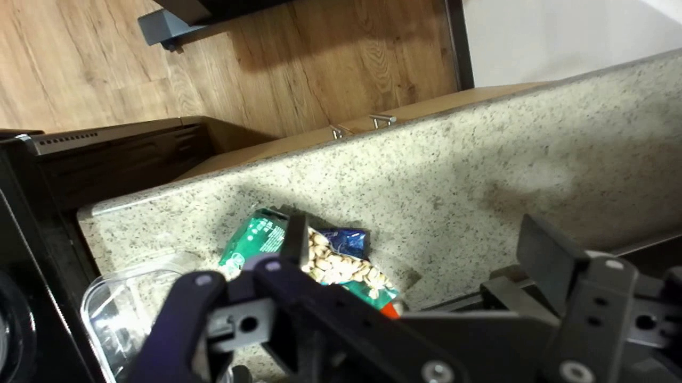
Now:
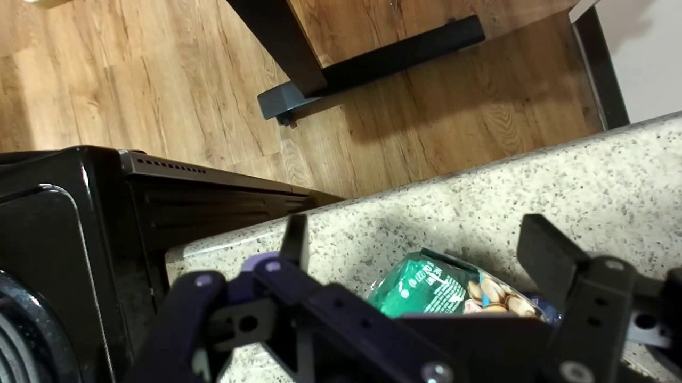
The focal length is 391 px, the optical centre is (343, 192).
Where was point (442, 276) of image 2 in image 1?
[273, 226]
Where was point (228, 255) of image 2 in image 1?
[128, 213]
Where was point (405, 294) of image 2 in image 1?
[250, 238]
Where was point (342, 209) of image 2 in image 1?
[211, 179]
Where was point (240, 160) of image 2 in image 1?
[125, 85]
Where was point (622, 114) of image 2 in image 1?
[467, 57]
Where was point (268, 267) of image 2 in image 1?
on the gripper
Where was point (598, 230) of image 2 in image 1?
[374, 190]
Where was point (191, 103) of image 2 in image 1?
[60, 19]
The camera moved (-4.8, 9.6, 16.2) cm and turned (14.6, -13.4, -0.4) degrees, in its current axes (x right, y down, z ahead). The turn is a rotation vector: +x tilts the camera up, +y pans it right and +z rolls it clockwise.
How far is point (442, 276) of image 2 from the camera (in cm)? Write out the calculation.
Match in image 1: (273, 226)
Lens distortion: small
With the camera's turn undone = (273, 226) rotated by (-14.6, 13.4, 0.4) degrees = (364, 330)
Disparity in x = 364 − 442 = -78 px
Pixels from centre = 364 − 343 = 21 px
Depth = (focal length × move right − pixels from centre × move ahead) / disparity = (391 × (-4.8) − 21 × 16.2) / (-78) = (-1876.8 − 340.2) / (-78) = -2217 / (-78) = 28.4 cm
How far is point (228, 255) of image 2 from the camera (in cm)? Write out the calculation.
Match in image 1: (128, 213)
Lens distortion: small
With the camera's turn undone = (128, 213) rotated by (-14.6, 13.4, 0.4) degrees = (229, 309)
Disparity in y = 309 − 255 = 54 px
Pixels from centre = 309 − 192 = 117 px
Depth = (focal length × move down − pixels from centre × move ahead) / disparity = (391 × 9.6 − 117 × 16.2) / 54 = (3753.6 − 1895.4) / 54 = 1858.2 / 54 = 34.4 cm
